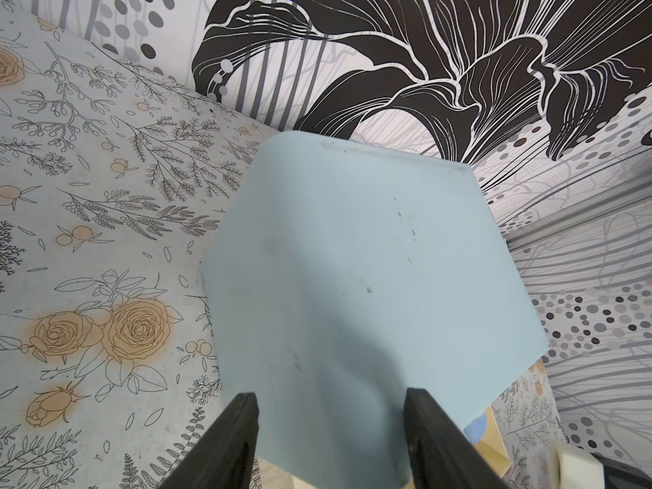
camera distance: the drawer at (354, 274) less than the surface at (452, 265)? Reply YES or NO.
YES
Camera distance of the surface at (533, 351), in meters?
0.161
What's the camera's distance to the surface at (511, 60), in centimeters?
30.1
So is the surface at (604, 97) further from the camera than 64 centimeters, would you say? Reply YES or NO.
NO
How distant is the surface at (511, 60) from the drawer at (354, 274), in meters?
0.338
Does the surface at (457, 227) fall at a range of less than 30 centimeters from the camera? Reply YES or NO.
YES
